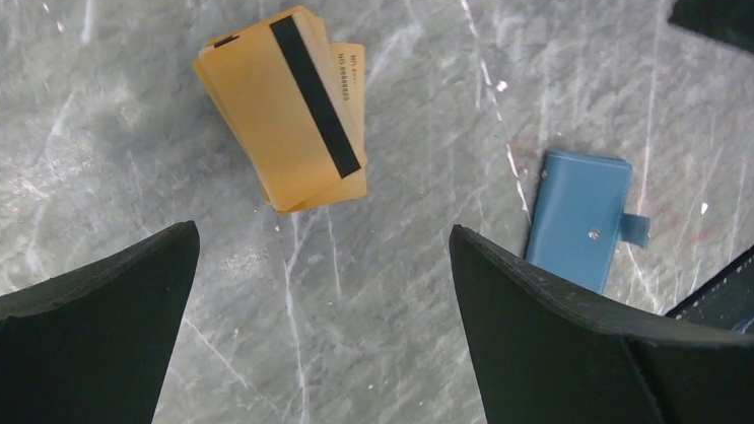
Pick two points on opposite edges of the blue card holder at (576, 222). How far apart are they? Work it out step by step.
Physical size: about 7.7 cm
Edges: (533, 210), (648, 234)
Size in the image = sqrt((648 - 533)^2 + (234 - 210)^2) = 117 px
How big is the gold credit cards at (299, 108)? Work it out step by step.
Physical size: about 10.3 cm
Edges: (264, 20), (338, 202)
Size in the image = sqrt((338 - 264)^2 + (202 - 20)^2) = 196 px
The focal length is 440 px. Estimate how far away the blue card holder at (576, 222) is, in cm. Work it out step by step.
Depth = focal length * physical size / size in the image = 440 * 7.7 / 117 = 29.0 cm
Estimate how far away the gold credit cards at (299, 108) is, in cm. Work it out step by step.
Depth = focal length * physical size / size in the image = 440 * 10.3 / 196 = 23.1 cm
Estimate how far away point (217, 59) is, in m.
0.203
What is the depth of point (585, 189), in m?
0.296
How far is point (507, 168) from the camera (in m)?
0.289
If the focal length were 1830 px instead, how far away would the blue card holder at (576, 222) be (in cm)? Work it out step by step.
Depth = focal length * physical size / size in the image = 1830 * 7.7 / 117 = 120.4 cm
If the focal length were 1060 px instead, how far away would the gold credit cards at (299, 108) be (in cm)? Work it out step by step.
Depth = focal length * physical size / size in the image = 1060 * 10.3 / 196 = 55.7 cm
